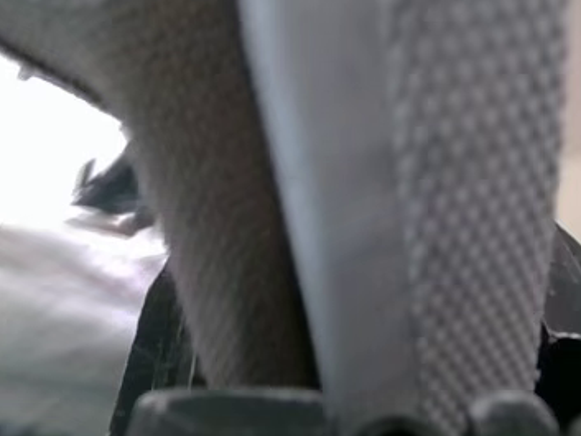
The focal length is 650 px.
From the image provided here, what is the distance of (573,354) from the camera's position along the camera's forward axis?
0.068 m

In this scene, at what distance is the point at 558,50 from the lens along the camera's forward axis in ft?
0.193

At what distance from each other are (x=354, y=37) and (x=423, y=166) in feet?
0.044

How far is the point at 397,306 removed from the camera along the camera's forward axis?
2.49 inches

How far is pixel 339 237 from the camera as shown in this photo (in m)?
0.061

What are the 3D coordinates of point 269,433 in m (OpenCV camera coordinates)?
(-0.002, 0.018, 0.056)

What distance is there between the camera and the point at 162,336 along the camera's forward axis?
70mm

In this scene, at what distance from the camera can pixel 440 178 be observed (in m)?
0.060

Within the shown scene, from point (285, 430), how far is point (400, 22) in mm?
36

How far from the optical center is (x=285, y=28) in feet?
0.178

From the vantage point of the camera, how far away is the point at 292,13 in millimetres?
54

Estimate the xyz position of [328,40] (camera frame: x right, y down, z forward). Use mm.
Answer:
(3, -15, 54)

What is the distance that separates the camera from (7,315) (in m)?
0.783

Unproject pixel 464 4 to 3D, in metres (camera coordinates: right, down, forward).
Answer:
(0.015, -0.019, 0.054)
